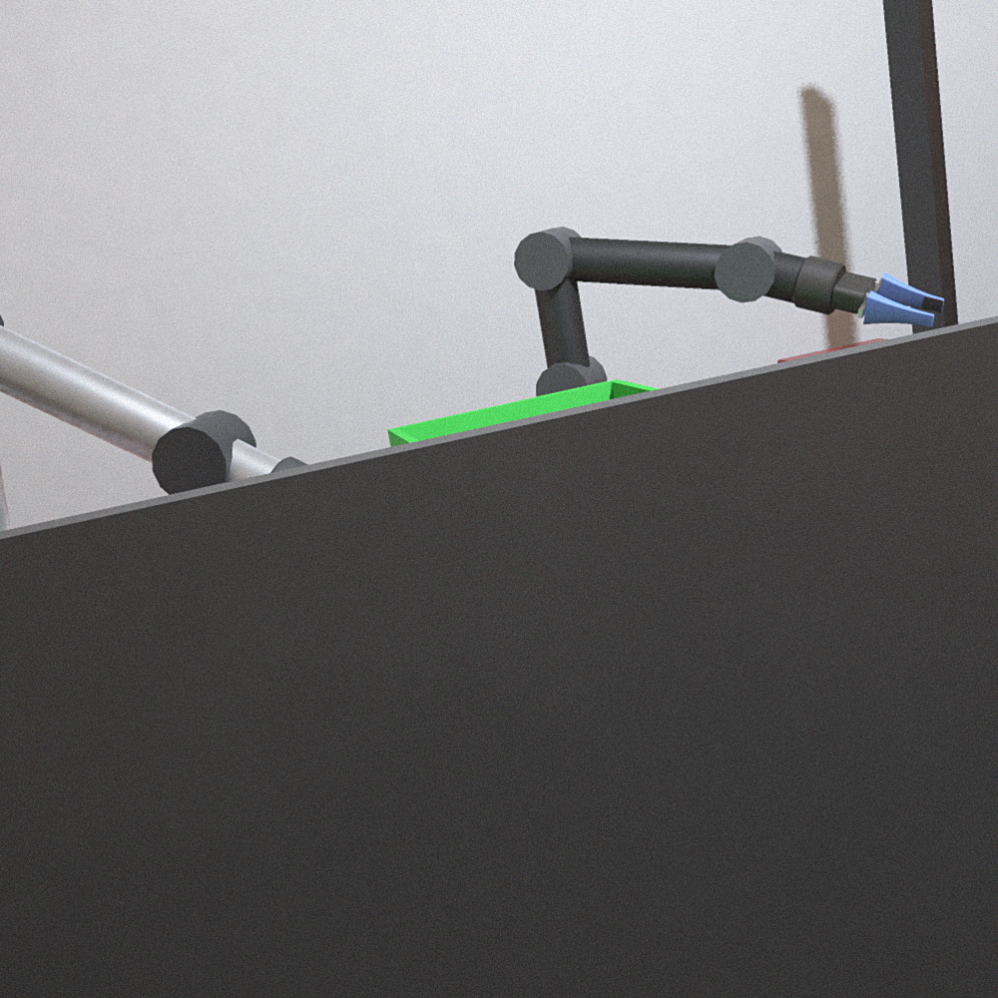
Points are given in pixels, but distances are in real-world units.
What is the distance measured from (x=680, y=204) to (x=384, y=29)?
981 mm

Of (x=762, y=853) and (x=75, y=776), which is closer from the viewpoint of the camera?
(x=75, y=776)

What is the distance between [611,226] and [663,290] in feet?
0.81

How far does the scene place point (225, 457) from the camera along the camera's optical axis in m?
1.08

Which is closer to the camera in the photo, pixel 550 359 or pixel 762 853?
pixel 762 853

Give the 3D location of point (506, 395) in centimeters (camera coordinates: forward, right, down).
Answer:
(376.4, 2.3, -31.3)

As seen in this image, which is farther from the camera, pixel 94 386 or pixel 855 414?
pixel 94 386

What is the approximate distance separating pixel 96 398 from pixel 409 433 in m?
0.46

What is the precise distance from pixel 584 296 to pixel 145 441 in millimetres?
2720

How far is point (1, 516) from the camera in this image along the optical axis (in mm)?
1150

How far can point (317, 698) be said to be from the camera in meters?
0.65

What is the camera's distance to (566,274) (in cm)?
163.6

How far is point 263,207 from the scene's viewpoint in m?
3.62

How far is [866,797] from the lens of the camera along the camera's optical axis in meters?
0.76

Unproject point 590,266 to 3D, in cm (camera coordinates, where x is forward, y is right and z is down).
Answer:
(163.7, 12.0, -30.6)

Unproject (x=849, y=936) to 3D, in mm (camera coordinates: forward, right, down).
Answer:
(772, 218, 272)

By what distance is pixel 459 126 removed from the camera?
3579mm

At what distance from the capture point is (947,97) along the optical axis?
359.4 centimetres

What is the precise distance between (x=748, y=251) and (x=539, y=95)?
217.7 cm

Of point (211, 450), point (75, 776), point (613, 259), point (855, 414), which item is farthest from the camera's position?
point (613, 259)

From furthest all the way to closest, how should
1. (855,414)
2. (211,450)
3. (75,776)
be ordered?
(211,450)
(855,414)
(75,776)

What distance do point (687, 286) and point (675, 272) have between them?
0.03 meters

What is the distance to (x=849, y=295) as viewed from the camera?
1532mm
